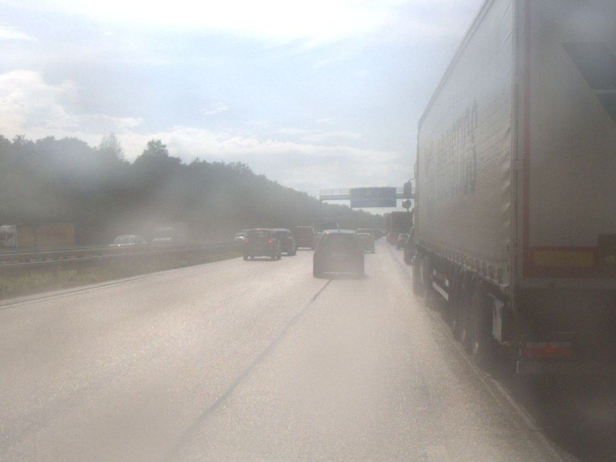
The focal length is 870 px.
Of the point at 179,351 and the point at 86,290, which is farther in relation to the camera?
the point at 86,290

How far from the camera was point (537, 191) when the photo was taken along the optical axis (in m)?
7.13

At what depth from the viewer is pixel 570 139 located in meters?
7.15

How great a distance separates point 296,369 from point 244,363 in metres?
0.67

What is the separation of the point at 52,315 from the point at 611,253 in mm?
11032

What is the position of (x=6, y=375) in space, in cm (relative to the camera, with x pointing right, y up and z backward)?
(-315, -143, -904)

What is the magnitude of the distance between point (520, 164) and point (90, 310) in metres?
10.5

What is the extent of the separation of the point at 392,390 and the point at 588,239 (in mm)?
2351

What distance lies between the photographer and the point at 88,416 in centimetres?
701

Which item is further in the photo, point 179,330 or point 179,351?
point 179,330

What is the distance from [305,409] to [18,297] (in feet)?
44.5

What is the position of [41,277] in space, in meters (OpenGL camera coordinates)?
(-6.68, -1.12, -21.74)

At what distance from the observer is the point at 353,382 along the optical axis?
9085 millimetres

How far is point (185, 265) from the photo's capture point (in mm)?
37257

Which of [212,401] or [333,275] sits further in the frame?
[333,275]

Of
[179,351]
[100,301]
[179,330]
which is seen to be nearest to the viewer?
[179,351]

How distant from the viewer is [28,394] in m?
8.02

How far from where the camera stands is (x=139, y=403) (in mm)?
7816

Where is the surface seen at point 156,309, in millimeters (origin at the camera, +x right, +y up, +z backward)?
(-2955, -1463, -16924)

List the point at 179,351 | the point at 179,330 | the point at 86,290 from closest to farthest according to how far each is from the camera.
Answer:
the point at 179,351 < the point at 179,330 < the point at 86,290

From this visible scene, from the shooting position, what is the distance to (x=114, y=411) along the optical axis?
287 inches

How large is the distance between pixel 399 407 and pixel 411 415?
170mm

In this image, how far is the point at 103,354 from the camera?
35.8 feet
